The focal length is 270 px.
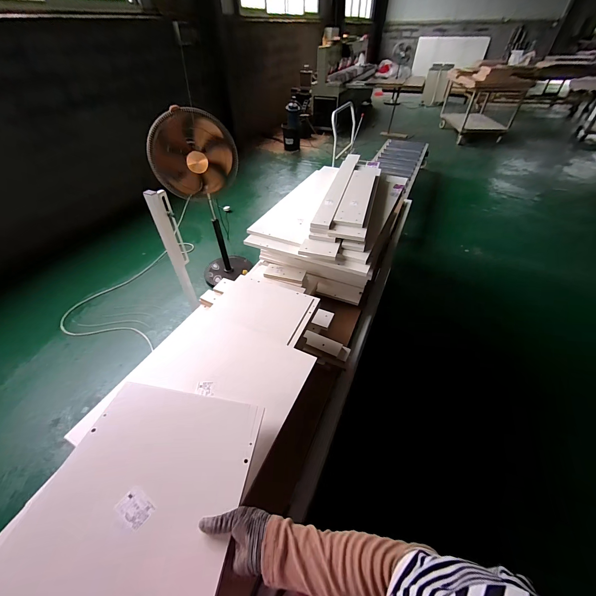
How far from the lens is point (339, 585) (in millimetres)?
341

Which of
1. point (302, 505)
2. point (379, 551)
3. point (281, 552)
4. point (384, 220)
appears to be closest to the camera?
point (379, 551)

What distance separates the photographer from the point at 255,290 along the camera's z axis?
3.087ft

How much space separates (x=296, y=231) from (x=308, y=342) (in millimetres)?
524

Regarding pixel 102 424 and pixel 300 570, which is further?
pixel 102 424

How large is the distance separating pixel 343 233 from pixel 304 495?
2.966 feet

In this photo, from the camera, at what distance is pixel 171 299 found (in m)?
2.02

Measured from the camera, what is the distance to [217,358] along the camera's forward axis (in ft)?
2.88

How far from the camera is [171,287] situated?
209.2cm

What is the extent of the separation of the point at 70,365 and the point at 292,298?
5.261 ft

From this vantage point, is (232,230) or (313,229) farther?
(232,230)

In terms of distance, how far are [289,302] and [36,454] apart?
1.56m

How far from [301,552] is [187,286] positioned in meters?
1.31

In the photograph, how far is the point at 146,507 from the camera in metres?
0.44

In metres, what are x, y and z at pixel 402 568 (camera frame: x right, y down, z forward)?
(0.120, 0.309, 0.304)

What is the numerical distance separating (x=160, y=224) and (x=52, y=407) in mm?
1254

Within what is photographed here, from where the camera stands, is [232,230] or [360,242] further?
[232,230]

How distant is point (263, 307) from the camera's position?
3.109 feet

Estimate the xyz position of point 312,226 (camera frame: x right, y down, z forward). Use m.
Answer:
(0.059, -0.295, 1.088)

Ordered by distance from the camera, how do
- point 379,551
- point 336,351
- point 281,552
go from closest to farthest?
1. point 379,551
2. point 281,552
3. point 336,351

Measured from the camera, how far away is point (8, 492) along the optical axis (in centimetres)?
123.7

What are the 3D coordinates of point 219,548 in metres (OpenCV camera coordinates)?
(-0.119, 0.382, 0.406)

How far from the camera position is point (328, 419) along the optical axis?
937 mm
